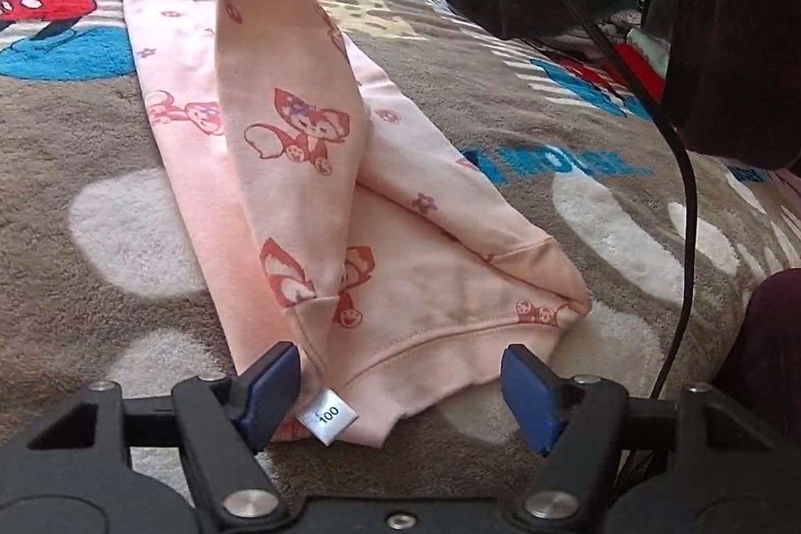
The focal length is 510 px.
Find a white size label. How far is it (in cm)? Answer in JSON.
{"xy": [330, 415], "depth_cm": 14.6}
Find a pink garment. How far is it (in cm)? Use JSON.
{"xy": [434, 289], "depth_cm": 20.6}
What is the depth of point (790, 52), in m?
0.110
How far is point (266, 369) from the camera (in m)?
0.112
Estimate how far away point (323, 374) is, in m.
0.154
